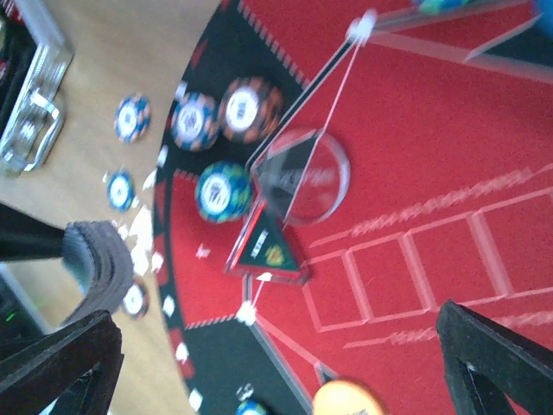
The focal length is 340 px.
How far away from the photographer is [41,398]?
0.065m

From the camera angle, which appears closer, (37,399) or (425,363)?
(37,399)

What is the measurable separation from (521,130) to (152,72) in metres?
0.283

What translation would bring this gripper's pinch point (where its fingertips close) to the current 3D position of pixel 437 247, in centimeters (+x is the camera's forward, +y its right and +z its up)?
(8.9, 8.7, 1.2)

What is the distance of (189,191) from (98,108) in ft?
0.528

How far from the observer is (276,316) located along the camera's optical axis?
24.3cm

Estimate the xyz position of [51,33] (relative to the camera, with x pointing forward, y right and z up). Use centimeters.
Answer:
(36.4, -24.7, 19.1)

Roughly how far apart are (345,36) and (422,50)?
0.048 m

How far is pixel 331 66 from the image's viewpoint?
211 millimetres

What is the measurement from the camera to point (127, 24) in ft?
1.044

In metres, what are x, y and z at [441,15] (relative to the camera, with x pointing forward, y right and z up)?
(0.178, 0.087, 0.103)

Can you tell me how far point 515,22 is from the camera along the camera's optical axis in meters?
0.161

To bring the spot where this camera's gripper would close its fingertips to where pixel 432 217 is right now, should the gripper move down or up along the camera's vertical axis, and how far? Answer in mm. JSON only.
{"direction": "up", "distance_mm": 28}

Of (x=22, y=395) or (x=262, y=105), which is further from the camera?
(x=262, y=105)

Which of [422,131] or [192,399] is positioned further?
[192,399]

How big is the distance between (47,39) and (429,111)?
0.387 metres

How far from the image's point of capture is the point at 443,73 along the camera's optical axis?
0.179 m

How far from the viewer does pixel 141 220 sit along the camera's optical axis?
0.322 meters

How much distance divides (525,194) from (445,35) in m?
0.092

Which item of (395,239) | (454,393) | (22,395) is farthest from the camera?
(395,239)

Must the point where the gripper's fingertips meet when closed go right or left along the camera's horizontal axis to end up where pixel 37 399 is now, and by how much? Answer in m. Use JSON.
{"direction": "left", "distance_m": 0.046}

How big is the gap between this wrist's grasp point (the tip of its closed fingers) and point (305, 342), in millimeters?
150

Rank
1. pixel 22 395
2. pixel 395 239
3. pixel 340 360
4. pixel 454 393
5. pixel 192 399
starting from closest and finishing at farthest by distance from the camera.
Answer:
pixel 22 395 < pixel 454 393 < pixel 395 239 < pixel 340 360 < pixel 192 399

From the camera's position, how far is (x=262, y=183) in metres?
0.234

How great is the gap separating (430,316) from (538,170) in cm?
9.3

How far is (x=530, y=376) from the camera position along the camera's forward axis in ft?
0.201

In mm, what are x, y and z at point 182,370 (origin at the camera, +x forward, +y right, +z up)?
(299, -85, -144)
